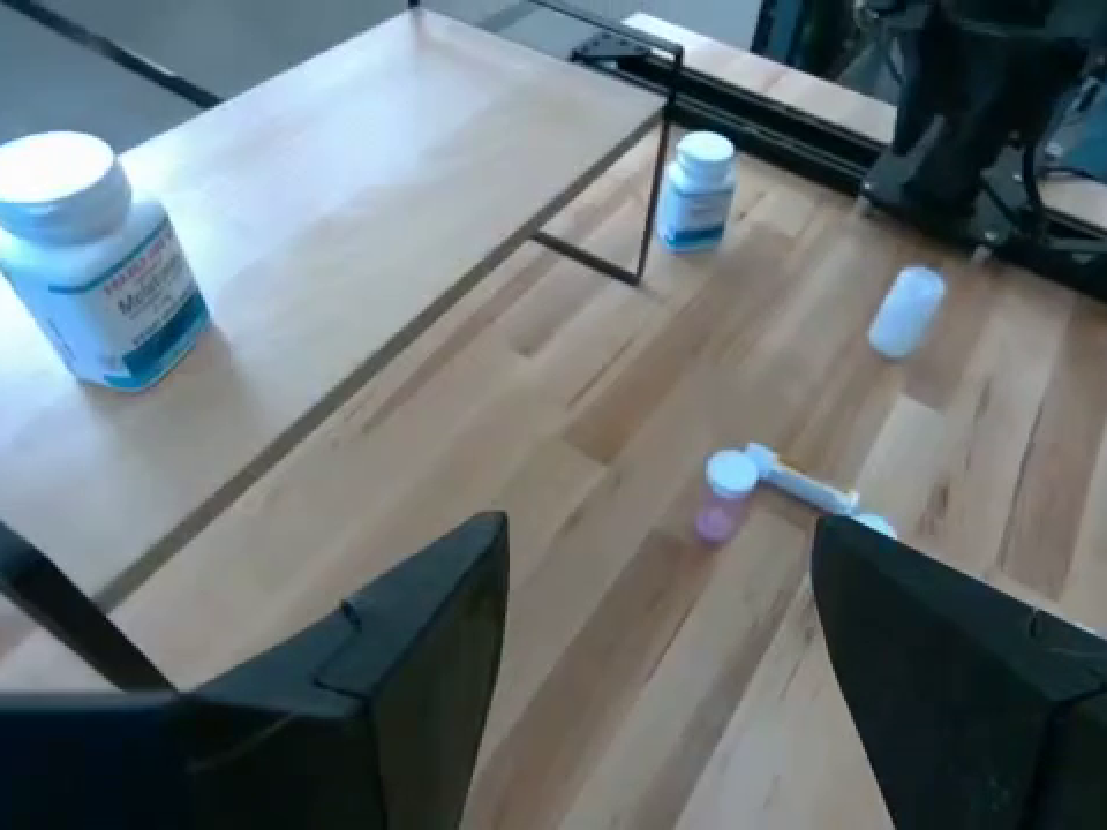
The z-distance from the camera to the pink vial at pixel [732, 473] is 392 millimeters.
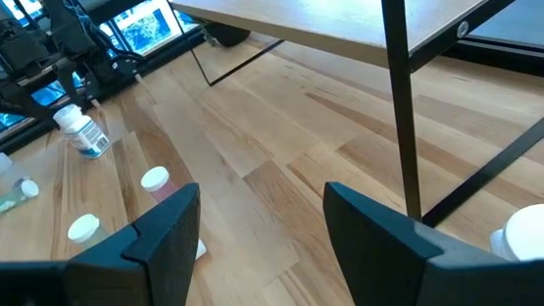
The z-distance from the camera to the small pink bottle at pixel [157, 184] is 292 millimeters.
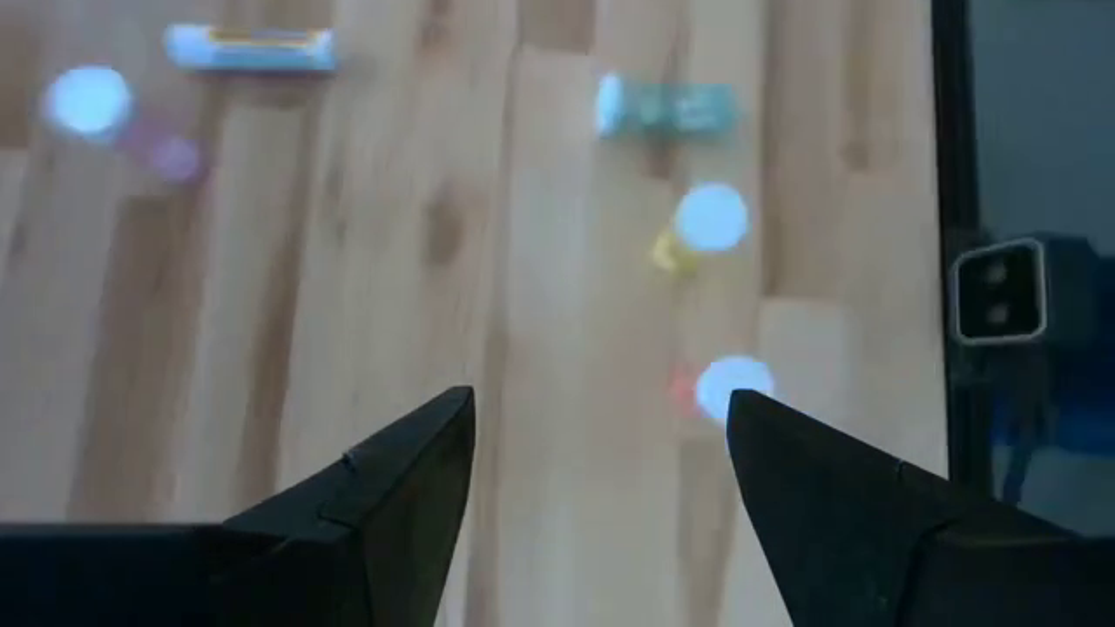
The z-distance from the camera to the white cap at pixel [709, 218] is 216 millimeters.
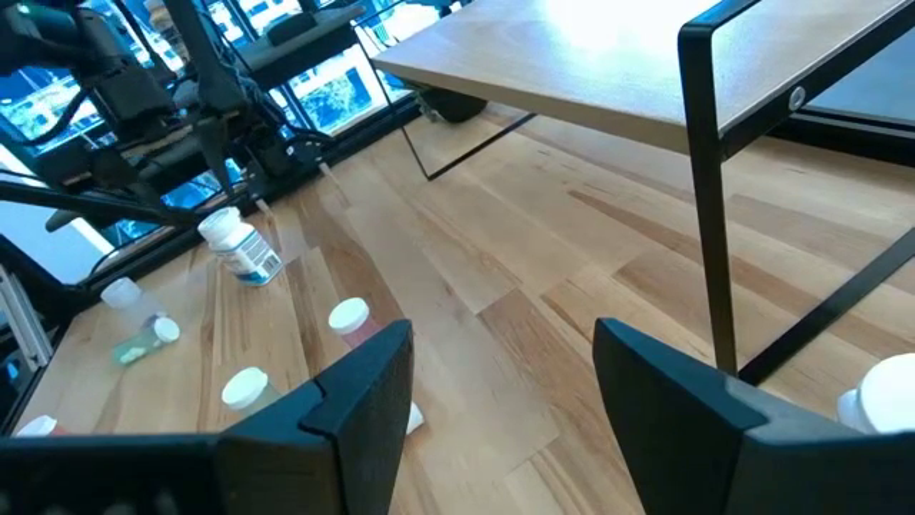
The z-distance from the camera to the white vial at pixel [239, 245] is 472 millimeters.
